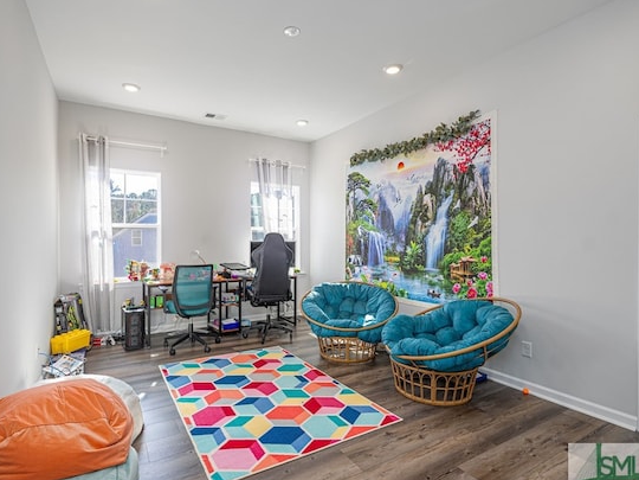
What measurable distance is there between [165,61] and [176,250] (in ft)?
8.10

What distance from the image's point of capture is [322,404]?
8.99 ft

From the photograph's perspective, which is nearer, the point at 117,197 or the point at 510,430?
the point at 510,430

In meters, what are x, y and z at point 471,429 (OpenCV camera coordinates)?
(1.01, 1.27, 2.42)

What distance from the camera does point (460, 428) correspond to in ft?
7.98

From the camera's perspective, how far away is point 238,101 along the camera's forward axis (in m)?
4.21

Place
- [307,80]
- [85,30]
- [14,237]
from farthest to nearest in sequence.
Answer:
[307,80] → [85,30] → [14,237]

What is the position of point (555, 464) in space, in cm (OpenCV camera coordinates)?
(133, 126, 205)

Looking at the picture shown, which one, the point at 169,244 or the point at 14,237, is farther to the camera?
the point at 169,244

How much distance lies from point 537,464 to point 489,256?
5.50 feet

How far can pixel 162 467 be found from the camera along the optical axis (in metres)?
1.98

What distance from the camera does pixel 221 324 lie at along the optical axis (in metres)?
4.60

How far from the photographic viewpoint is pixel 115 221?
455 cm

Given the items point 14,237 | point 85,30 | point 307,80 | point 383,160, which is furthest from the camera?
point 383,160

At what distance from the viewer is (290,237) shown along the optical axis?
5.72m

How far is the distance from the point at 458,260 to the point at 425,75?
1855mm

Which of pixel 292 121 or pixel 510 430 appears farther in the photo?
pixel 292 121

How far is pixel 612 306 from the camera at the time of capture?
2.53 metres

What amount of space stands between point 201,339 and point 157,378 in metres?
0.90

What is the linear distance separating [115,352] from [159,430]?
198 centimetres

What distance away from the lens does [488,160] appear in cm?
327

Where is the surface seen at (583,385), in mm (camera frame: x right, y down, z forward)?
(1934, 1066, 2667)

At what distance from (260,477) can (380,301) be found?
237 cm
